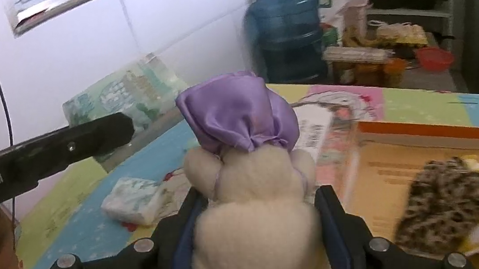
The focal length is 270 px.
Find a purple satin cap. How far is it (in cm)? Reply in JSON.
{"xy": [232, 110], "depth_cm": 10.7}
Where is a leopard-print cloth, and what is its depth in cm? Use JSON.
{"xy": [449, 198], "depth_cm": 16.8}
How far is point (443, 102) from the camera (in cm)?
34.7
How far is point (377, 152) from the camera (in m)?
0.292
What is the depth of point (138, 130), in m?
0.144
